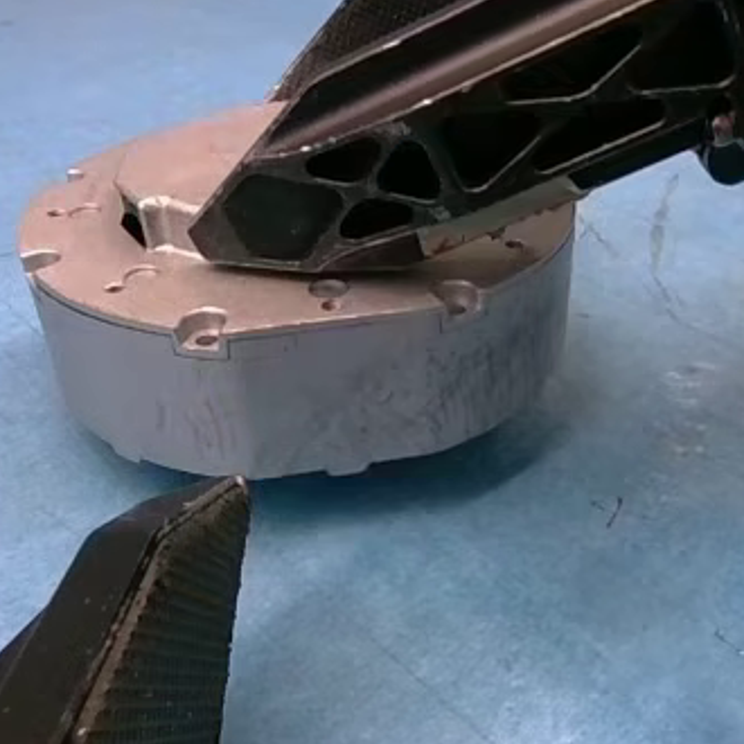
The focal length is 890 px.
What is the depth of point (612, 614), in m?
0.12
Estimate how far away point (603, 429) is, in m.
0.15
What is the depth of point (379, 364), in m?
0.12
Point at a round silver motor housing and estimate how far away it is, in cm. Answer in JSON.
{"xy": [204, 368], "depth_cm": 11.8}
